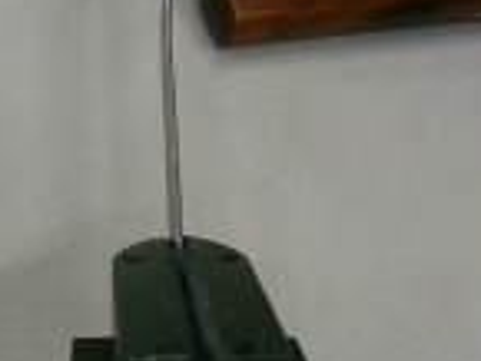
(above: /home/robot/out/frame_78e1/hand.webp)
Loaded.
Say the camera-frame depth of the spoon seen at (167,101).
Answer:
The camera is 5.4 inches from the spoon seen at (167,101).
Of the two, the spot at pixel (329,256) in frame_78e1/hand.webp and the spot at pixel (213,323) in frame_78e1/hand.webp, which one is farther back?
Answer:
The spot at pixel (329,256) in frame_78e1/hand.webp lies farther out.
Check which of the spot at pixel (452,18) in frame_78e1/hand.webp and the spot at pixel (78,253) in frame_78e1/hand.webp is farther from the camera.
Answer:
The spot at pixel (452,18) in frame_78e1/hand.webp, it's more distant.
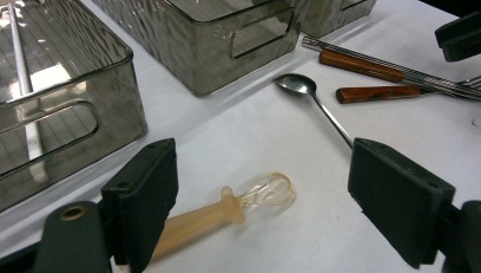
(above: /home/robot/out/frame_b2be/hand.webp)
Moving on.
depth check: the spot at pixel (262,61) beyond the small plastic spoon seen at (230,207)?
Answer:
Yep.
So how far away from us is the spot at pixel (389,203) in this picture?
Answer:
Around 3.1 inches.
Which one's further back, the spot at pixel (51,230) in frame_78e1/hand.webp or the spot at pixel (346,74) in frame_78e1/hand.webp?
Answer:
The farther one is the spot at pixel (346,74) in frame_78e1/hand.webp.
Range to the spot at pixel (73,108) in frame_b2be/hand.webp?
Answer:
Looks like 8.6 inches.
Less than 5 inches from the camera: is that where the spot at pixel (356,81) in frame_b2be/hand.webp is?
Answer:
Nope.
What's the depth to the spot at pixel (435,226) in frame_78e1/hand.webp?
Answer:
About 5.7 inches.
